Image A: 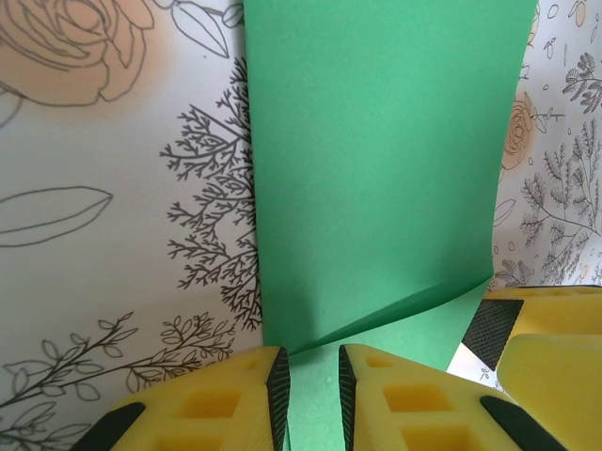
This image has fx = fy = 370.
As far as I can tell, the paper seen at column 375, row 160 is 10 cm from the camera.
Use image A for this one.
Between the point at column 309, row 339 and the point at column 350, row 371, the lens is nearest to the point at column 350, row 371.
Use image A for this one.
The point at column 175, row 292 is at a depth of 7 cm.
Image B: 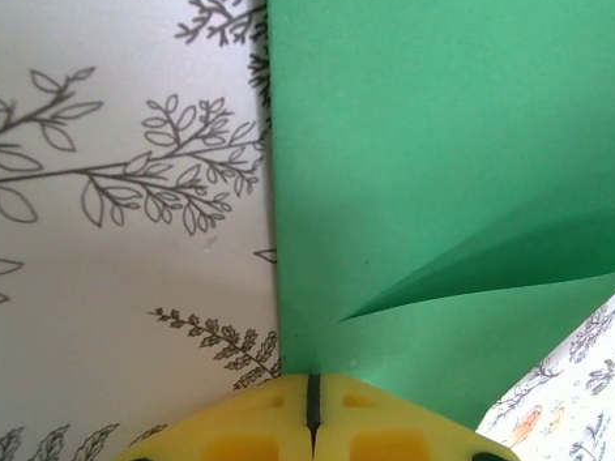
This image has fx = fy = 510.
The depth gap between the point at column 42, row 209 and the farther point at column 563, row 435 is 16 cm.
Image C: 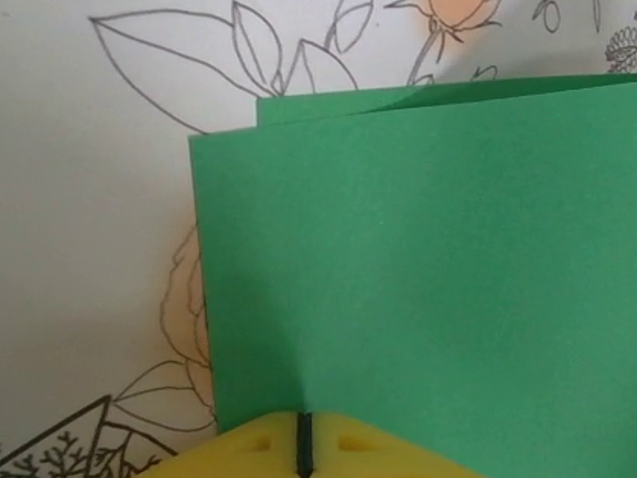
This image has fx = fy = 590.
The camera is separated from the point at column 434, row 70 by 9 cm.
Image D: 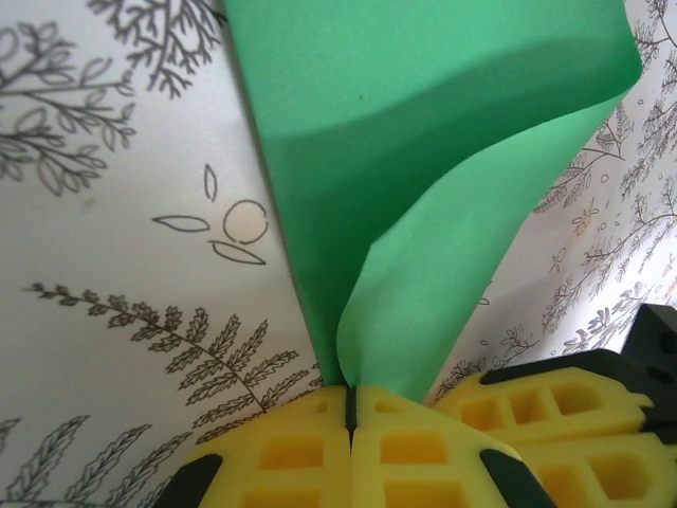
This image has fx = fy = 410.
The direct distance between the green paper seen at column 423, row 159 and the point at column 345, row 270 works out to 3 cm.
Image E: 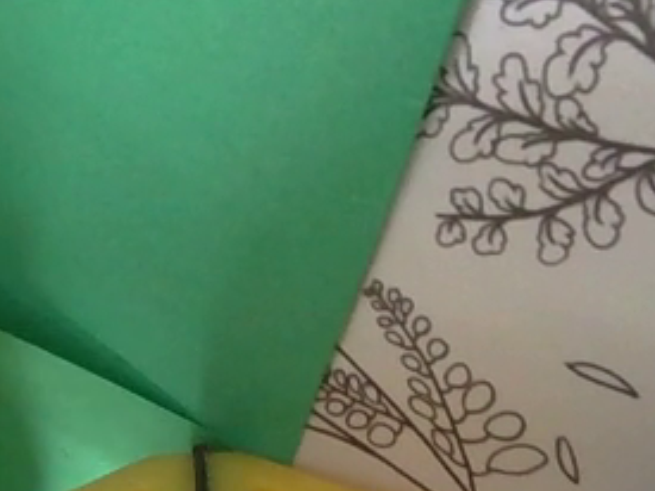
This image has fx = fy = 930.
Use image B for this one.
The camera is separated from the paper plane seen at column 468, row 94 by 8 cm.
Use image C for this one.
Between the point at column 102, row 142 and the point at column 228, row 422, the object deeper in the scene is the point at column 228, row 422.
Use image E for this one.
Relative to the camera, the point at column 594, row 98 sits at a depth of 7 cm.
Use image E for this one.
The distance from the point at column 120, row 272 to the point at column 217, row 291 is 1 cm.
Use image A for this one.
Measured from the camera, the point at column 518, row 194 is 15 cm away.
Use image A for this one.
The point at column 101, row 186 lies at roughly 6 cm from the camera.
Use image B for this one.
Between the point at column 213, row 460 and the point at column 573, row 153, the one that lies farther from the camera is the point at column 573, row 153.
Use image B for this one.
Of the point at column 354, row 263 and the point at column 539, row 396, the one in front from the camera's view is the point at column 354, row 263.
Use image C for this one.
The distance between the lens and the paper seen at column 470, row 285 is 10 cm.
